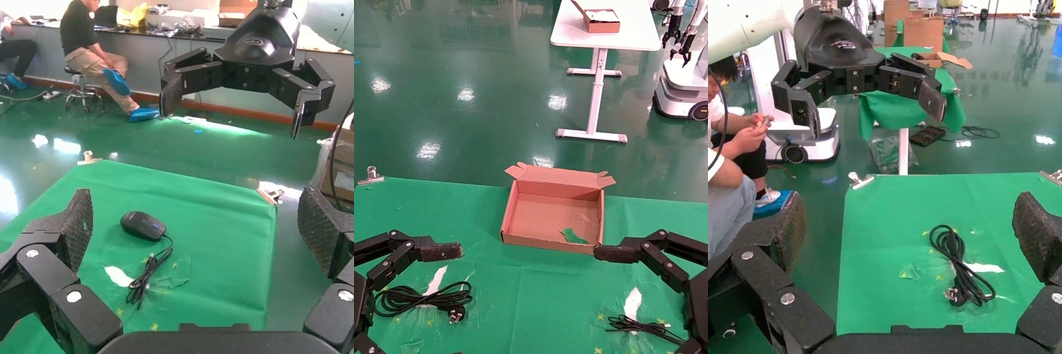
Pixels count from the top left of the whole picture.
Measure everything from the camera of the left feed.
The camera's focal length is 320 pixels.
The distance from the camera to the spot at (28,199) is 87.4 inches.
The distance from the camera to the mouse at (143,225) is 28.2 inches.
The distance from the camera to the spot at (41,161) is 104.5 inches.
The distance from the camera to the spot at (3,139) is 116.9 inches.
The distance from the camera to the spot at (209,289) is 24.2 inches.
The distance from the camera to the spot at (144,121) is 133.1 inches.
